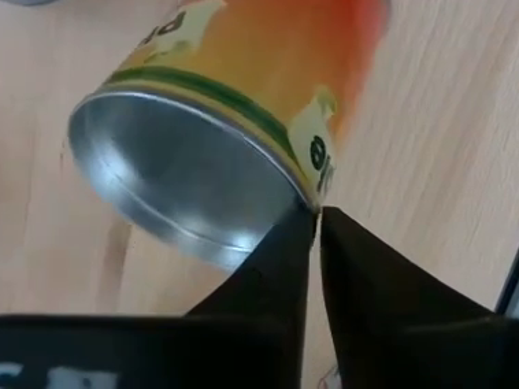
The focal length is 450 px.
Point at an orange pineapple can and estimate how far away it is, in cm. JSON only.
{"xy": [228, 92], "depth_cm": 9.1}
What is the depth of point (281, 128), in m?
0.09
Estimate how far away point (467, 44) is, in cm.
20.5
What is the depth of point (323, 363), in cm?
23.6
